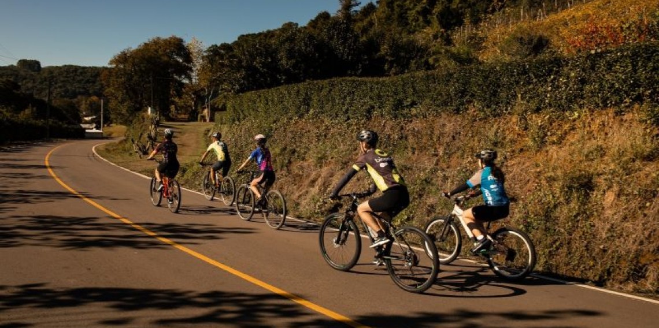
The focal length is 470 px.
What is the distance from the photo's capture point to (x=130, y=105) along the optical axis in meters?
76.2

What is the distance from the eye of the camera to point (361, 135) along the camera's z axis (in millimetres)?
6762

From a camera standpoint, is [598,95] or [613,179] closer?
[613,179]

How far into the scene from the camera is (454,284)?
6453 mm

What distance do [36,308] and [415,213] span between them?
25.8ft

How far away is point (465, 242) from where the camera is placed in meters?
9.04

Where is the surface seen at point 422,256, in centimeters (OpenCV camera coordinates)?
(158, 157, 790)

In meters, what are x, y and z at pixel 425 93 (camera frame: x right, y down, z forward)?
(3.11, -2.30, 15.19)

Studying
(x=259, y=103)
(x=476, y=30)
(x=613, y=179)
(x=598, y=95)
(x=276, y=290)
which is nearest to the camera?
(x=276, y=290)

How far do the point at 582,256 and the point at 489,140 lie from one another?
547 centimetres

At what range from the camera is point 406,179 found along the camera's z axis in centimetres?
1242

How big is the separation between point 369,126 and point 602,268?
10.4 m

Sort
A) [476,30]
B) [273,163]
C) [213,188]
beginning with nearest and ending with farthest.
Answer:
[213,188] < [273,163] < [476,30]

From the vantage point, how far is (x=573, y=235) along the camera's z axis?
792 cm

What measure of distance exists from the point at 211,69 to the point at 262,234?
6430cm

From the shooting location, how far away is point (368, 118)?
17016 millimetres

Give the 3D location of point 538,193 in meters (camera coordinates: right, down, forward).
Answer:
(4.22, 0.60, 9.43)

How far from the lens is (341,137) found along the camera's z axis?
17.4 meters

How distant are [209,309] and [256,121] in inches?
778

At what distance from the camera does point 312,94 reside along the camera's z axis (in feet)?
66.9

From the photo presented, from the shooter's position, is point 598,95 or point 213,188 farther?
point 213,188

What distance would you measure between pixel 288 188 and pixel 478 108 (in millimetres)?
6573
